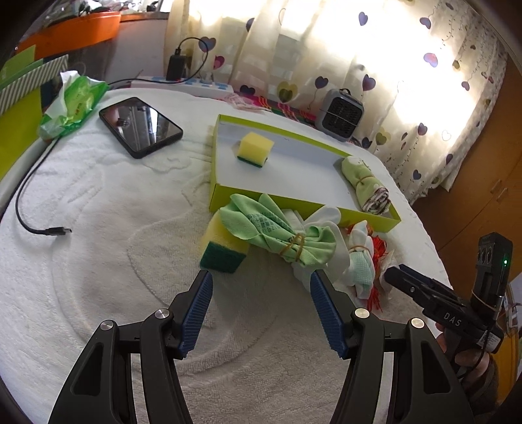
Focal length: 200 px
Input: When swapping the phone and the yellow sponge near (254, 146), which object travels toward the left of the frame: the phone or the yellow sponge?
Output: the yellow sponge
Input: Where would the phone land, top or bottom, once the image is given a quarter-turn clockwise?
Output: top
